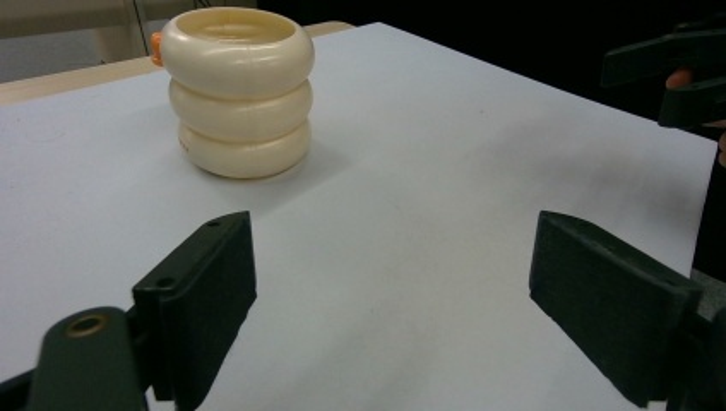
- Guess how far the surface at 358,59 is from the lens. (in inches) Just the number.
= 20.6
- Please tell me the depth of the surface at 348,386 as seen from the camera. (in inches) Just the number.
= 7.4
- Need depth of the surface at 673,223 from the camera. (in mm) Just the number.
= 322
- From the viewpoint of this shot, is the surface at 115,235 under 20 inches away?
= Yes
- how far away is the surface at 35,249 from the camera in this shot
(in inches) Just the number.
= 8.7
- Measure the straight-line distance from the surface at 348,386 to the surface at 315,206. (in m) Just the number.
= 0.136
